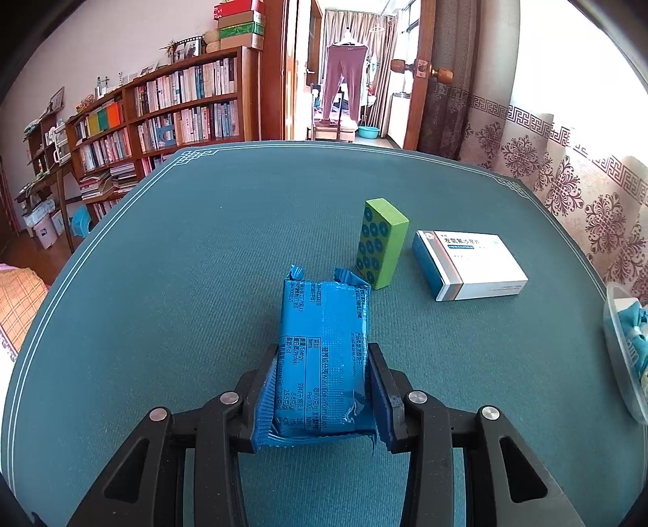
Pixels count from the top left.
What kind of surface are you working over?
A table with a dark teal-green covering
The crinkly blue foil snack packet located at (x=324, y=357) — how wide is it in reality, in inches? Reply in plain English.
The estimated width of the crinkly blue foil snack packet located at (x=324, y=357) is 1.5 inches.
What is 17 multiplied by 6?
17 multiplied by 6 is 102.
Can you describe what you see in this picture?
Your black gripper is around a blue foil packet on a teal-green table, with a green box and a white-and-blue box nearby, and bookshelves, a doorway and patterned curtains in the background.
